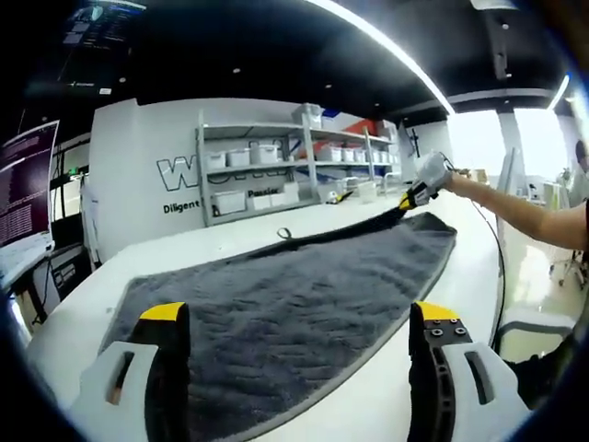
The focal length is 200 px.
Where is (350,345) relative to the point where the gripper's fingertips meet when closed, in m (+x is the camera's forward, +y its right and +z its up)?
(0.009, 0.046, -0.054)

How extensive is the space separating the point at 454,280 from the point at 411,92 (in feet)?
15.109

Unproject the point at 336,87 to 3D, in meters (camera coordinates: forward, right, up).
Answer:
(2.885, 0.691, 2.377)

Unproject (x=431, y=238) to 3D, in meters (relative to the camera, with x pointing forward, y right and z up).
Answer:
(0.340, 0.280, -0.038)

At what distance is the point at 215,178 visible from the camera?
2.606m

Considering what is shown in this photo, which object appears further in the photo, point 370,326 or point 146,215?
point 146,215

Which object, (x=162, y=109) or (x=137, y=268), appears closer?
(x=137, y=268)

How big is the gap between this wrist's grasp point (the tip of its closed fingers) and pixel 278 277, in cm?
17.4

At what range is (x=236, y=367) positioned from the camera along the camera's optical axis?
11.7 centimetres

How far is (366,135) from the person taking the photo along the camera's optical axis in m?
3.371

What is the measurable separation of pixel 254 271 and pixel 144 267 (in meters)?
0.350

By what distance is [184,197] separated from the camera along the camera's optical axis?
2.376m

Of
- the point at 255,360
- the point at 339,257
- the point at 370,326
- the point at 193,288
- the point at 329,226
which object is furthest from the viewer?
the point at 329,226

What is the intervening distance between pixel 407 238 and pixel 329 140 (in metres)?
3.666

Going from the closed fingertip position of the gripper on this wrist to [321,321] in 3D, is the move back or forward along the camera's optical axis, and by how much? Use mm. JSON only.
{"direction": "forward", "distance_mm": 48}

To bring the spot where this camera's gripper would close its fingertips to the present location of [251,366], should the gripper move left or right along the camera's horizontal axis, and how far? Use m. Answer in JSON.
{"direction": "left", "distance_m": 0.034}

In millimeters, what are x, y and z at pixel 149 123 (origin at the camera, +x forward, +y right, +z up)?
(1927, -2126, 1375)

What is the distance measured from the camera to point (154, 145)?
6.665ft

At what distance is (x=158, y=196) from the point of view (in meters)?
2.152

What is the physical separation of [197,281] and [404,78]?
4.180 meters

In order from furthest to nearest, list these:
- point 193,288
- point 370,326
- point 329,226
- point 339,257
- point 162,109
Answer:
point 162,109 > point 329,226 > point 339,257 > point 193,288 > point 370,326

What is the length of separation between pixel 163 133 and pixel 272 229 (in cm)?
261.2

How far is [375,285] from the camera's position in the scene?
8.72 inches

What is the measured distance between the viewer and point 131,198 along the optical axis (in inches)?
74.32

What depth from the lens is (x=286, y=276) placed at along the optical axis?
29.0 cm

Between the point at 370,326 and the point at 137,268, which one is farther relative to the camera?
the point at 137,268

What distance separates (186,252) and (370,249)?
0.507 metres
